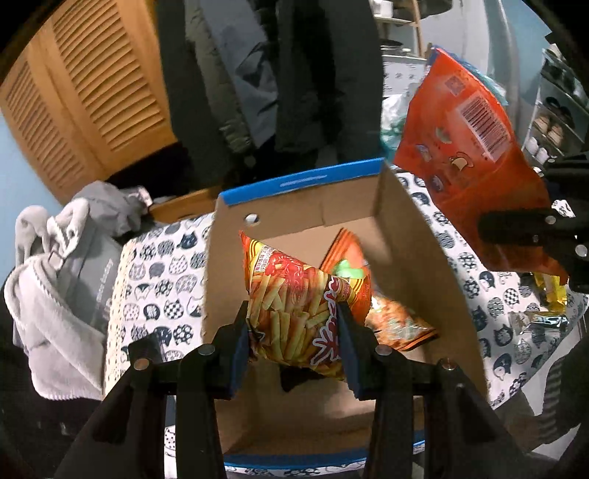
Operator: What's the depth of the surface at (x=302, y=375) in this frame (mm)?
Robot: 228 millimetres
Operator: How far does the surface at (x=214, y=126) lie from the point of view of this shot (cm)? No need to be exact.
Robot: 46 centimetres
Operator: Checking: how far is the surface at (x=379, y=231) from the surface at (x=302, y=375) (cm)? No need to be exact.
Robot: 23 centimetres
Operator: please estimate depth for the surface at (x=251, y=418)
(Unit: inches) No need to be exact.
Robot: 8 inches
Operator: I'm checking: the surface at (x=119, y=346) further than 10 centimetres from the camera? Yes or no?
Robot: yes
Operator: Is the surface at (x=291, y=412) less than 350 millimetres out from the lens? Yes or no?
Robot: yes
